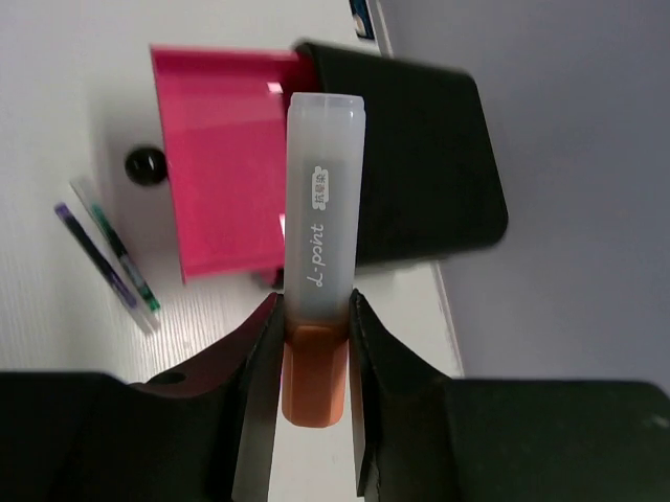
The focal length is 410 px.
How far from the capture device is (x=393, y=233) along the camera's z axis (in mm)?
322

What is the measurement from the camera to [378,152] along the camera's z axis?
0.329 m

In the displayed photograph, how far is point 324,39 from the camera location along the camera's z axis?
56.7cm

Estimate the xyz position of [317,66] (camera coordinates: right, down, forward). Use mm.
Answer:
(-14, -151, 322)

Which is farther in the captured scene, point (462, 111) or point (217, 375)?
point (462, 111)

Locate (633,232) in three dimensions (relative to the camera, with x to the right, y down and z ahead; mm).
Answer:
(287, -24, 389)

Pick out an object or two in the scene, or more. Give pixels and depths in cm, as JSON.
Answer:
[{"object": "orange marker", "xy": [322, 198], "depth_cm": 12.6}]

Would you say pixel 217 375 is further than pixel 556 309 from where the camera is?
No

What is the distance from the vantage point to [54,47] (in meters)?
0.389

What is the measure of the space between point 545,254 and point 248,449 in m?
0.470

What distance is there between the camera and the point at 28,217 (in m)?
0.353

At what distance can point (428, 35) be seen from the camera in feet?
1.882

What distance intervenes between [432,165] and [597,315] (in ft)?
0.814

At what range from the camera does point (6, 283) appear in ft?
1.107

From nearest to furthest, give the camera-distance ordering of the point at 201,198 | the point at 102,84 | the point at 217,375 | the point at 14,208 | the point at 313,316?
the point at 217,375
the point at 313,316
the point at 201,198
the point at 14,208
the point at 102,84

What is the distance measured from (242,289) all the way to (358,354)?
361mm

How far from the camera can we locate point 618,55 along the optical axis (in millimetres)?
381

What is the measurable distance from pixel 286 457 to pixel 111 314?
226 mm
